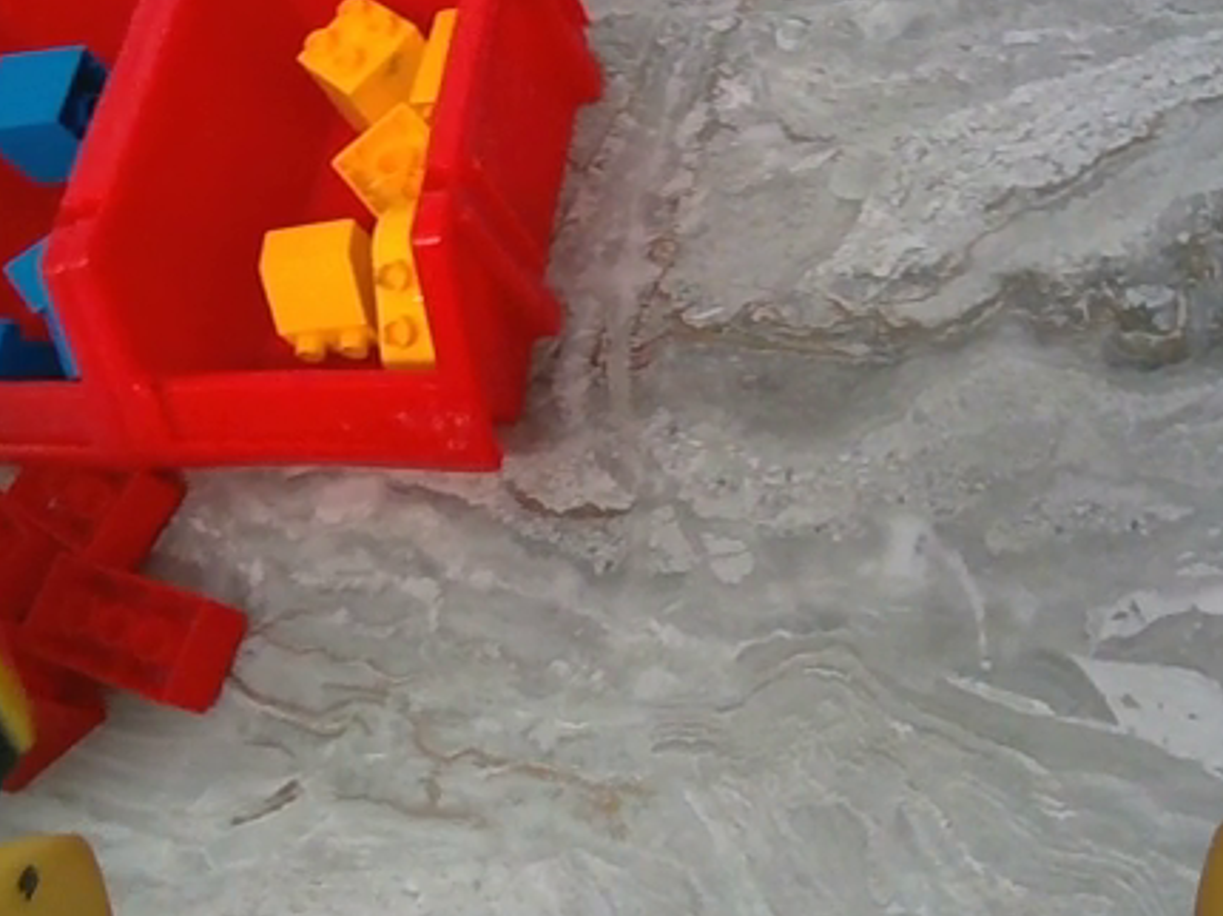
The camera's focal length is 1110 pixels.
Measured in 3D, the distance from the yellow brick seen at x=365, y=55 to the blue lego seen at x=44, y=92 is 11.0 cm.
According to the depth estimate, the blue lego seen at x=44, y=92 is 36.7 cm from the camera.
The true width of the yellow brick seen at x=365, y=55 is 3.5 cm.
